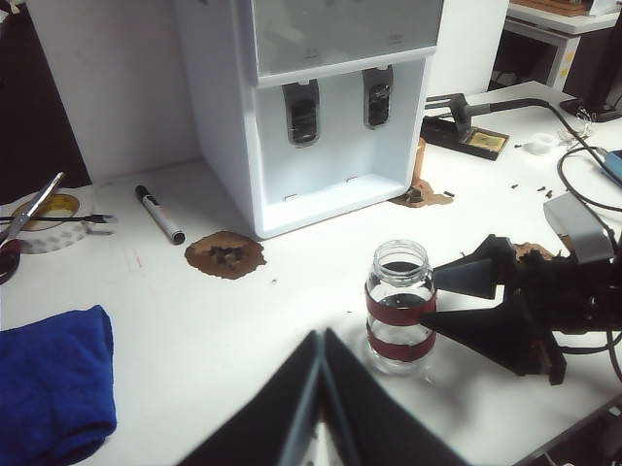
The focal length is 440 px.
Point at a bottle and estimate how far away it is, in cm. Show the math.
Position in the image: (400, 291)
Edge pixels: (368, 308), (436, 306)
Span in pixels = √((436 - 368)² + (308 - 306)²) = 68 px
True span ≈ 6.0 cm
Depth = focal length × true span / span in pixels = 440 × 6.0 / 68 = 38.8 cm
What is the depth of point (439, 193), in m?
0.682
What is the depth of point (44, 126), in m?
2.741
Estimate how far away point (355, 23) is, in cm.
45.2
